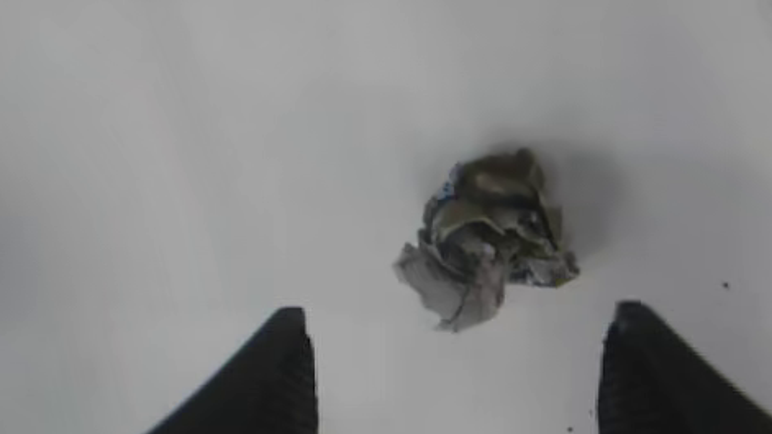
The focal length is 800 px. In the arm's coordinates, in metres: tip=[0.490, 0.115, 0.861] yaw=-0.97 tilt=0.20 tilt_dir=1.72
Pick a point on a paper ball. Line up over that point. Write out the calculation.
Paper ball: at (489, 239)
Spot straight below the gripper: (487, 212)
Error right in the picture ≈ 0.000 m
Error up in the picture ≈ -0.005 m
Picture right, in the arm's axes = (cos(yaw), sin(yaw)) = (cos(-0.97), sin(-0.97)) = (0.565, -0.825)
Picture up, in the arm's axes = (-sin(yaw), cos(yaw)) = (0.825, 0.565)
Move = error right × picture right + error up × picture up = 0.000 × (0.565, -0.825) + (-0.005) × (0.825, 0.565) = (-0.004, -0.003) m
New position = tip + move = (0.490, 0.115) + (-0.004, -0.003) = (0.486, 0.112) m
Distance to move = √((-0.004)² + (-0.003)²) = 0.005 m
Lined up before moving (within 0.02 m)? 0.005 < 0.02, so yes
